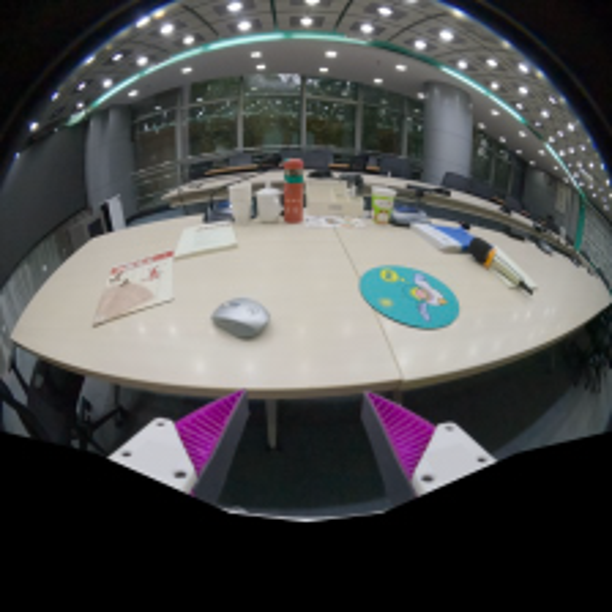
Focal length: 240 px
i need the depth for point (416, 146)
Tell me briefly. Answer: Close to 4.60 m.
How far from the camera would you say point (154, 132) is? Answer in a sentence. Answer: It's roughly 3.24 m from the lens.
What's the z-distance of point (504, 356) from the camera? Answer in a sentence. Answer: I'd say 0.31 m.
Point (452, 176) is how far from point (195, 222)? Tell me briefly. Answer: roughly 3.97 m
